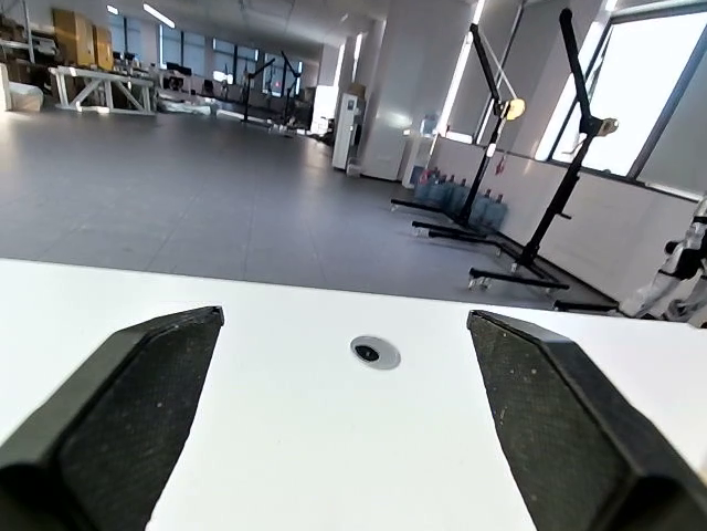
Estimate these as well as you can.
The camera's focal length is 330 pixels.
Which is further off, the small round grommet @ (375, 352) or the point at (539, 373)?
The small round grommet @ (375, 352)

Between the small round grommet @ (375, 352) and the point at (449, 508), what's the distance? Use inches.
~6.4 inches

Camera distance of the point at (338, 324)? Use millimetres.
~400 millimetres

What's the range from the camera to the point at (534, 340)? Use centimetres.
~7.0 centimetres

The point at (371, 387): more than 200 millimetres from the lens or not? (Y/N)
Y

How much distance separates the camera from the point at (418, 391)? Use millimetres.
~331 millimetres

